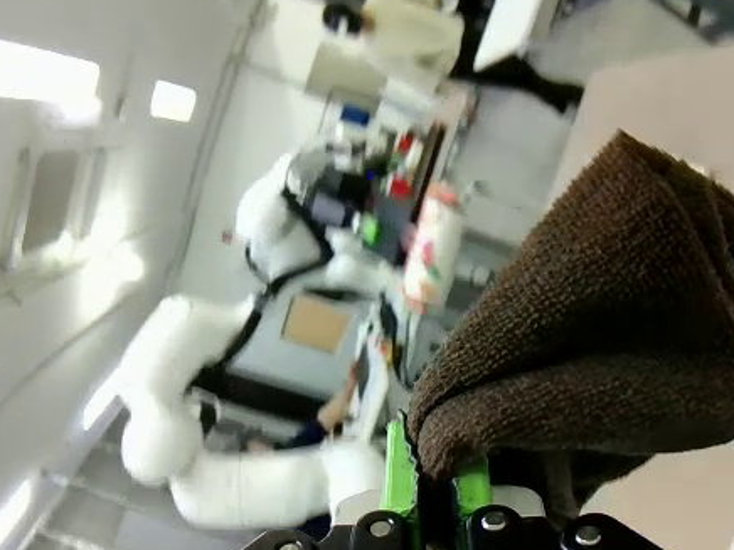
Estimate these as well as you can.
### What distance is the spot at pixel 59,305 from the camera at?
It's 3.35 m away.

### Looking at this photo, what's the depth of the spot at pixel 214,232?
Approximately 5.75 m.

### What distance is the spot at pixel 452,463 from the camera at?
Estimated at 0.12 m.

